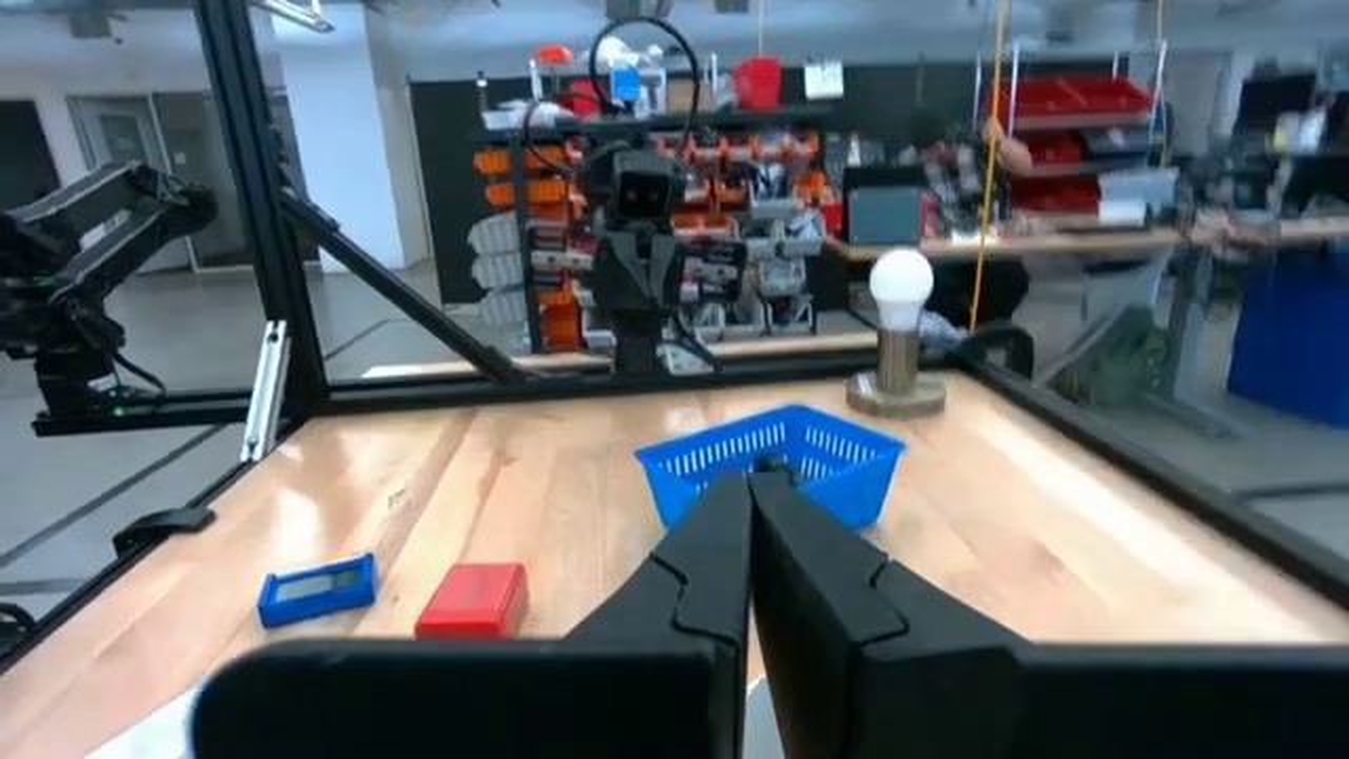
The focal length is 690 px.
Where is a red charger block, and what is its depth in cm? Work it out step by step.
Location: (479, 599)
Edge pixels: (431, 600), (525, 600)
Size in the image = 525 - 431 = 94 px
True size ≈ 5.0 cm
Distance from the camera = focal length × true size / size in the image = 690 × 5.0 / 94 = 36.7 cm
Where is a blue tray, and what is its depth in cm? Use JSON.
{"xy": [850, 492], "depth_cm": 42.9}
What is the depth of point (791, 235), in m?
2.167
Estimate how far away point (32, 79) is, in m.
4.068
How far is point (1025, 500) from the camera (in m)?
0.485
